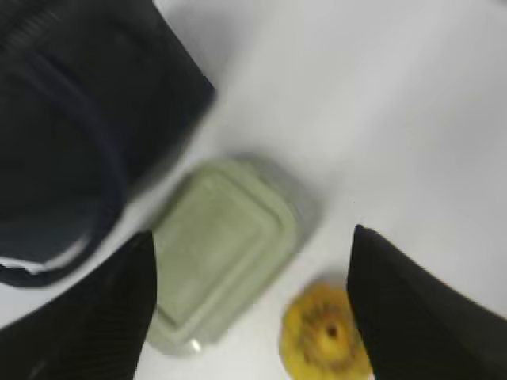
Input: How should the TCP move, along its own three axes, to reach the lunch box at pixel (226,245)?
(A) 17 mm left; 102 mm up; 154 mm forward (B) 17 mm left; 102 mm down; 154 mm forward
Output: B
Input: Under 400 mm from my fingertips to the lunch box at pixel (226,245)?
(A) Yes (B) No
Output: A
